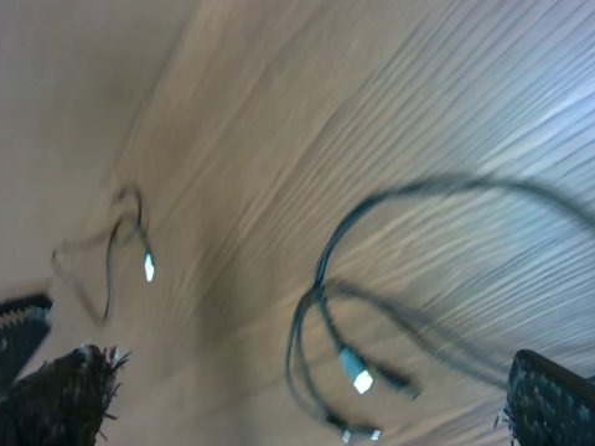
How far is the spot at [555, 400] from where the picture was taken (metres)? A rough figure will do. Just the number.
0.08
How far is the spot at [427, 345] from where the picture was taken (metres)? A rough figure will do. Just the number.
0.34
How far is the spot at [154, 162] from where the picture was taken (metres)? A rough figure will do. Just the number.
0.62
